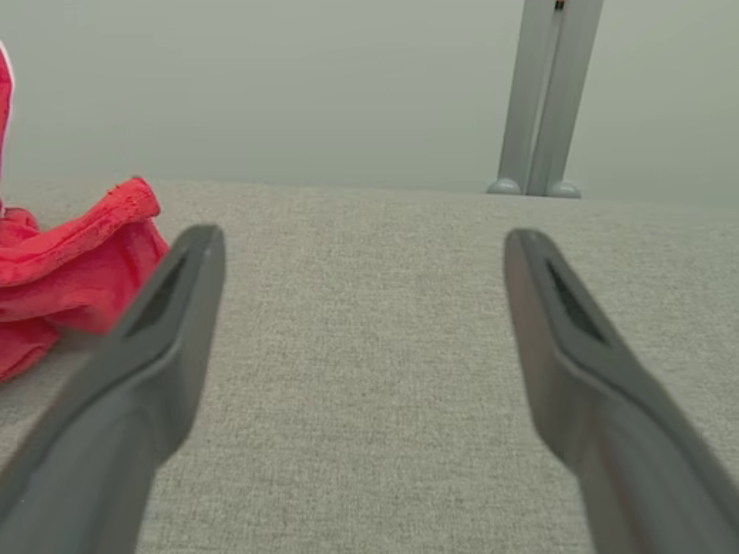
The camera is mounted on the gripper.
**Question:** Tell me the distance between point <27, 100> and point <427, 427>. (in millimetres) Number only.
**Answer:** 655

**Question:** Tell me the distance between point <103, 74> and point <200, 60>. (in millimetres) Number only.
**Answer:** 111

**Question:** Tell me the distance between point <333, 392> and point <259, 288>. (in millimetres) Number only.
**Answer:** 89

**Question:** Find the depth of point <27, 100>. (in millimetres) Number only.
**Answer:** 742

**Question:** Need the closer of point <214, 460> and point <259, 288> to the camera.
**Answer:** point <214, 460>

